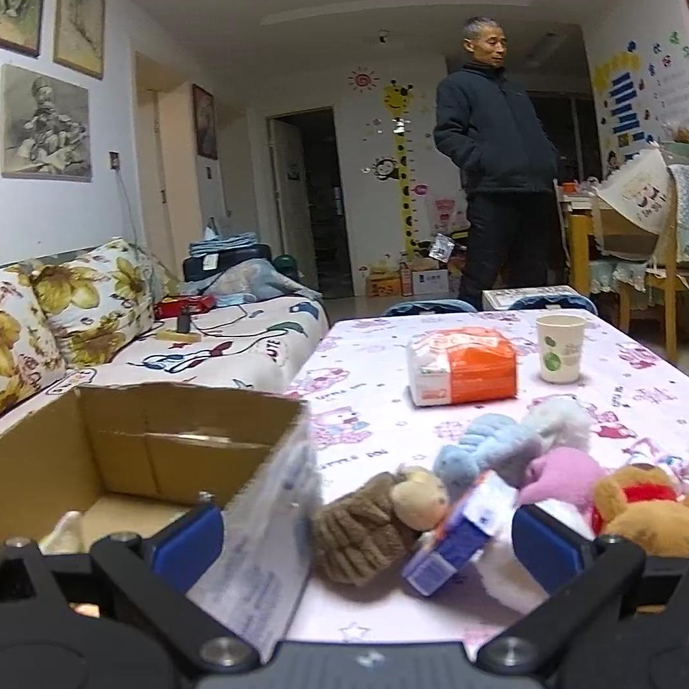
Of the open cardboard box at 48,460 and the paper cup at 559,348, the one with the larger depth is the paper cup.
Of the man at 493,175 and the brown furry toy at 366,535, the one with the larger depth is the man.
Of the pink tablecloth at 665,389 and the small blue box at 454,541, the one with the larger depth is the pink tablecloth.
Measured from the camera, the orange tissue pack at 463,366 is 51.2 cm away.
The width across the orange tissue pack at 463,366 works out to 12.0 cm.
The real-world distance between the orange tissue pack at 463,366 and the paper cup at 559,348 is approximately 12.9 cm.
